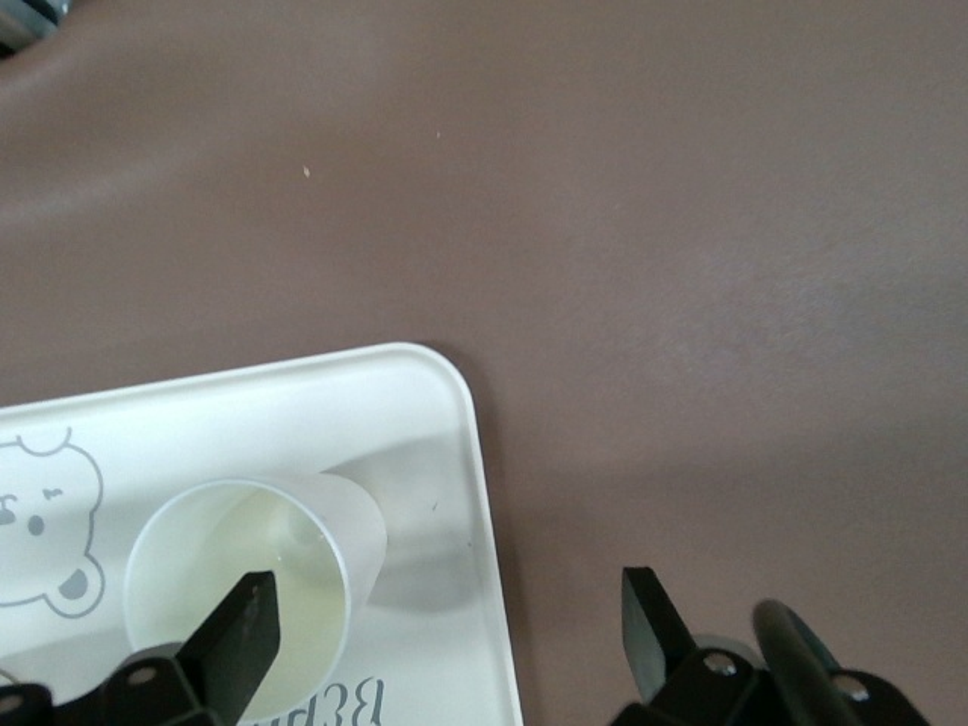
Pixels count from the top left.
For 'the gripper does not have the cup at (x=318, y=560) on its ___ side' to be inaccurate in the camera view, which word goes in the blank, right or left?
left
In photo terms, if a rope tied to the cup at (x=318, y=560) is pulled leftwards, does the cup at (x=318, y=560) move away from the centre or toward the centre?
away from the centre
